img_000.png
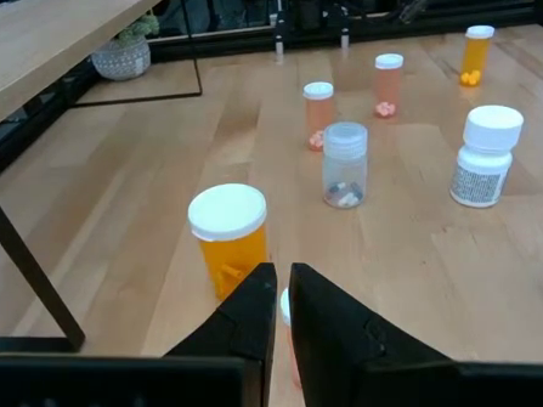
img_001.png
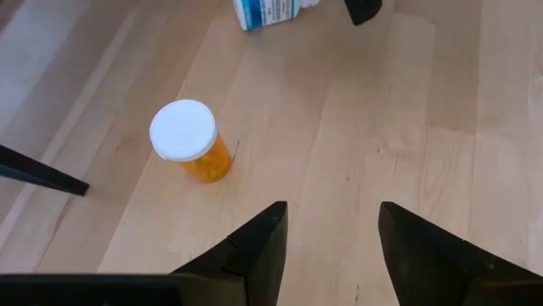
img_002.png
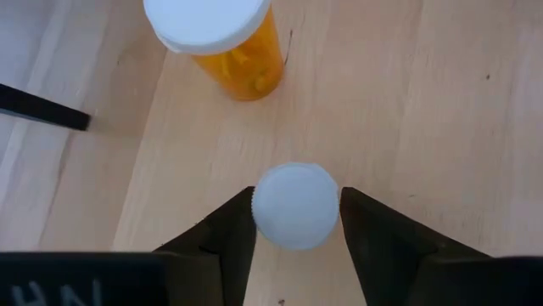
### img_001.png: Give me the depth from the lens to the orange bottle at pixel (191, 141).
20.7 centimetres

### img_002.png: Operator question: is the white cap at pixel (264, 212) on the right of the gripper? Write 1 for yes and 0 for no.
0

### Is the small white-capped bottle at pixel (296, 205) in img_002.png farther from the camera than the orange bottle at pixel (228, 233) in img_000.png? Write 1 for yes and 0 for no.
0

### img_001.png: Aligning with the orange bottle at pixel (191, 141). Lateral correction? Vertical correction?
left 8.7 centimetres, up 0.1 centimetres

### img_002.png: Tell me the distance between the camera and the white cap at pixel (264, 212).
8.4 centimetres

